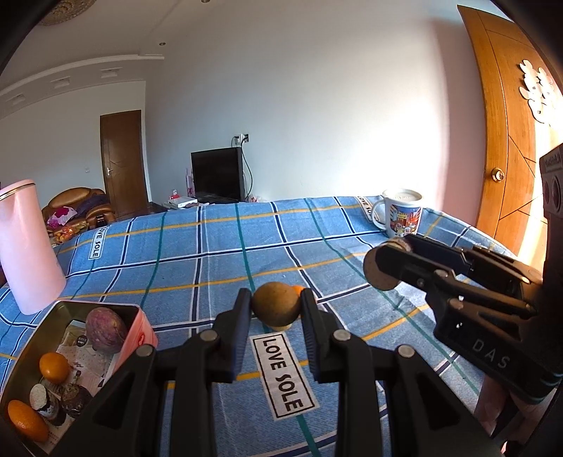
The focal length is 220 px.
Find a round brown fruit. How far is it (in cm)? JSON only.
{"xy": [276, 303], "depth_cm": 10.8}
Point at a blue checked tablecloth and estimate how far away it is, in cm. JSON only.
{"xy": [218, 257], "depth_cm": 35.7}
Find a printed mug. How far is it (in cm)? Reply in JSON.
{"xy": [403, 213], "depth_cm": 38.0}
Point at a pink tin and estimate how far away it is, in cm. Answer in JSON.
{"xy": [139, 332], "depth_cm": 15.5}
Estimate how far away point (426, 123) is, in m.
0.791
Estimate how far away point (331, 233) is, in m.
0.429
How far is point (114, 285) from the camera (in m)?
0.273
